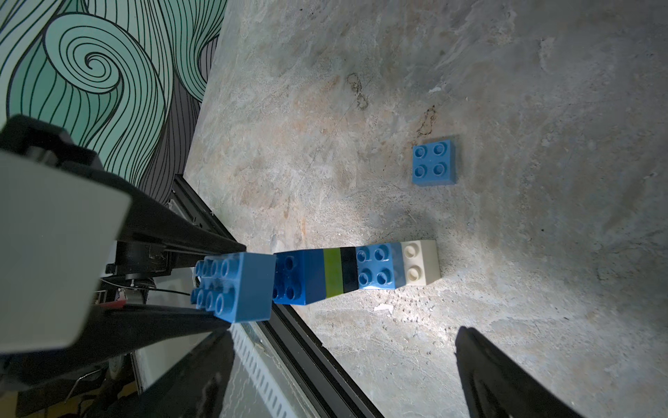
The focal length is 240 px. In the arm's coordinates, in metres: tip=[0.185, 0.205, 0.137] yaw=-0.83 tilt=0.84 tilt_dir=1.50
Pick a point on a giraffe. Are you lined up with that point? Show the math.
Giraffe: at (348, 270)
Spot straight below the gripper: (437, 285)
Gap right in the image ≈ -0.047 m
Gap up in the image ≈ 0.013 m
Image right, in the arm's axes = (cos(yaw), sin(yaw)) = (cos(-0.83), sin(-0.83)) = (0.675, -0.738)
Image up, in the arm's axes = (-sin(yaw), cos(yaw)) = (0.738, 0.675)
Move = gap right · image right + gap up · image up = -0.047 · (0.675, -0.738) + 0.013 · (0.738, 0.675) = (-0.022, 0.043) m
Target = tip + move = (0.185, 0.205) + (-0.022, 0.043) = (0.163, 0.248) m
Length of the move = √((-0.022)² + 0.043²) = 0.048 m
Lined up (within 0.02 m)? 0.048 ≥ 0.02, so no
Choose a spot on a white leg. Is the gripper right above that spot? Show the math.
White leg: at (419, 262)
Spot straight below the gripper: (437, 285)
Gap right in the image ≈ -0.003 m
Gap up in the image ≈ 0.020 m
Image right, in the arm's axes = (cos(yaw), sin(yaw)) = (cos(-0.83), sin(-0.83)) = (0.675, -0.738)
Image up, in the arm's axes = (-sin(yaw), cos(yaw)) = (0.738, 0.675)
Move = gap right · image right + gap up · image up = -0.003 · (0.675, -0.738) + 0.020 · (0.738, 0.675) = (0.013, 0.016) m
Target = tip + move = (0.185, 0.205) + (0.013, 0.016) = (0.198, 0.221) m
Length of the move = √(0.013² + 0.016²) = 0.021 m
Lined up (within 0.02 m)? 0.021 ≥ 0.02, so no
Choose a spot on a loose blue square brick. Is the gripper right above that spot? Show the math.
Loose blue square brick: at (434, 162)
Spot straight below the gripper: (437, 285)
Gap right in the image ≈ 0.005 m
Gap up in the image ≈ 0.096 m
Image right, in the arm's axes = (cos(yaw), sin(yaw)) = (cos(-0.83), sin(-0.83)) = (0.675, -0.738)
Image up, in the arm's axes = (-sin(yaw), cos(yaw)) = (0.738, 0.675)
Move = gap right · image right + gap up · image up = 0.005 · (0.675, -0.738) + 0.096 · (0.738, 0.675) = (0.074, 0.061) m
Target = tip + move = (0.185, 0.205) + (0.074, 0.061) = (0.259, 0.266) m
Length of the move = √(0.074² + 0.061²) = 0.096 m
Lined up (within 0.02 m)? 0.096 ≥ 0.02, so no
